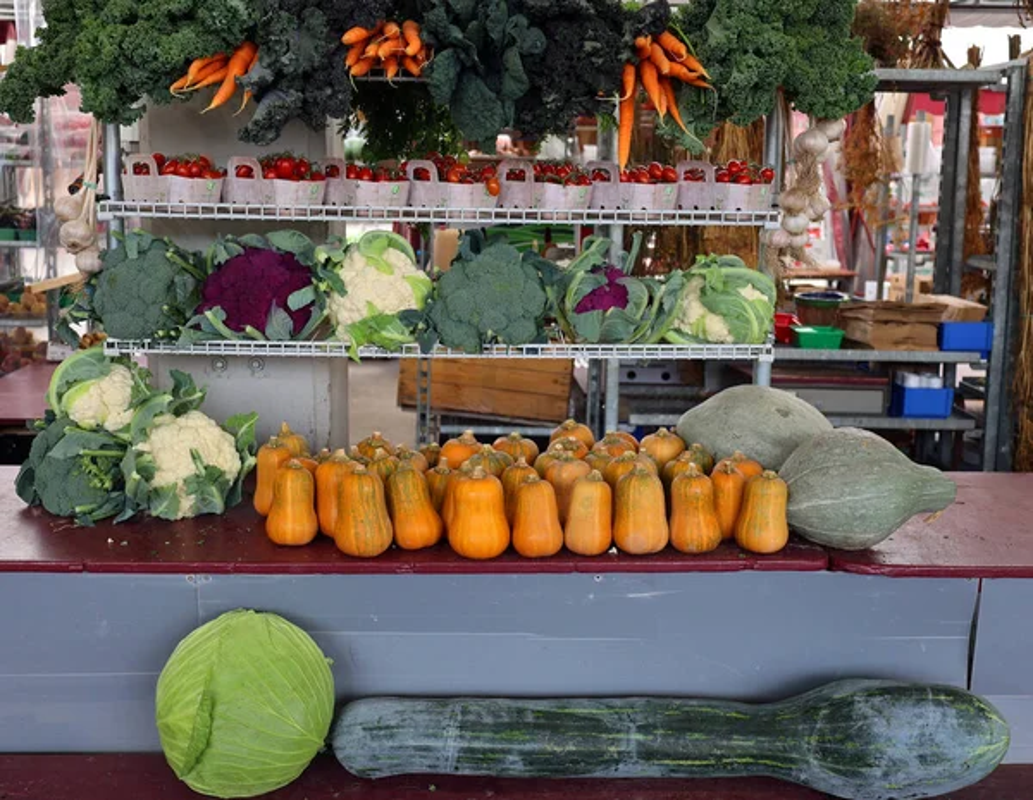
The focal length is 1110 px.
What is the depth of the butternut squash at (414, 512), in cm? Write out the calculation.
Opposite edges: (407, 462), (421, 549)
Real size: about 21.4 cm
Size in the image = sqrt((421 - 407)^2 + (549 - 462)^2) = 88 px
Distance = focal length * real size / size in the image = 1110 * 21.4 / 88 = 269.9 cm
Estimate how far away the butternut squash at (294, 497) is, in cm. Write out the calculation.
Opposite edges: (292, 459), (292, 546)
Real size: about 21.3 cm
Size in the image = 546 - 459 = 87 px
Distance = focal length * real size / size in the image = 1110 * 21.3 / 87 = 271.8 cm
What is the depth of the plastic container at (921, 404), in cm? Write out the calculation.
Opposite edges: (891, 401), (953, 404)
Real size: about 32.6 cm
Size in the image = sqrt((953 - 891)^2 + (404 - 401)^2) = 62 px
Distance = focal length * real size / size in the image = 1110 * 32.6 / 62 = 583.6 cm
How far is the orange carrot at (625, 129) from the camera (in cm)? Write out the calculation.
Opposite edges: (627, 98), (624, 168)
Real size: about 20.1 cm
Size in the image = sqrt((627 - 624)^2 + (168 - 98)^2) = 70 px
Distance = focal length * real size / size in the image = 1110 * 20.1 / 70 = 318.7 cm
